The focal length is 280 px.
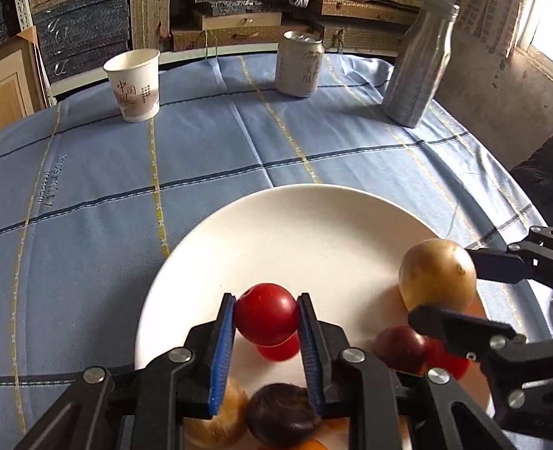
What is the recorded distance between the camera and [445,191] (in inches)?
12.11

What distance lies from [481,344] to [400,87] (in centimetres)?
37.4

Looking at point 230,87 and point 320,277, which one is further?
point 230,87

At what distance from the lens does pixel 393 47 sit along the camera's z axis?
47.50 inches

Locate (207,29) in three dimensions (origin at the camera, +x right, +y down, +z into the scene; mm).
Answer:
(-271, -804, 933)

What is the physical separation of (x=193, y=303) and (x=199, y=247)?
0.039m

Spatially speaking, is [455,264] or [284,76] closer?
[455,264]

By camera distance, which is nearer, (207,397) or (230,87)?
(207,397)

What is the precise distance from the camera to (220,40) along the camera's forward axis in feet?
3.256

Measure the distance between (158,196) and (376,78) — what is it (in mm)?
455

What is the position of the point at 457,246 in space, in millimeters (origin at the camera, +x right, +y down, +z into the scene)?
(94, 10, 124)

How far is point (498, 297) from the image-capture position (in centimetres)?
22.5

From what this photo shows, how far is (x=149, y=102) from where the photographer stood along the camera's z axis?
0.311m

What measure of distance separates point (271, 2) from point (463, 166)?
1.079 m

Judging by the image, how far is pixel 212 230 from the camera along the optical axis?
0.636ft

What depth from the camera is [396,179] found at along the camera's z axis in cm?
30.5

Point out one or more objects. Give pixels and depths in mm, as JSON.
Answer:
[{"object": "paper cup", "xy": [132, 84], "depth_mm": 275}, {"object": "red tomato", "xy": [266, 312], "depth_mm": 105}, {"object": "drink can", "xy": [299, 64], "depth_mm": 341}, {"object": "silver bottle", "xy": [419, 63], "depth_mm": 310}, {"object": "fruit", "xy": [437, 282], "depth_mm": 116}, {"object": "white plate", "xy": [315, 224], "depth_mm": 230}]

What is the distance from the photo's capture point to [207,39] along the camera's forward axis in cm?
96.5
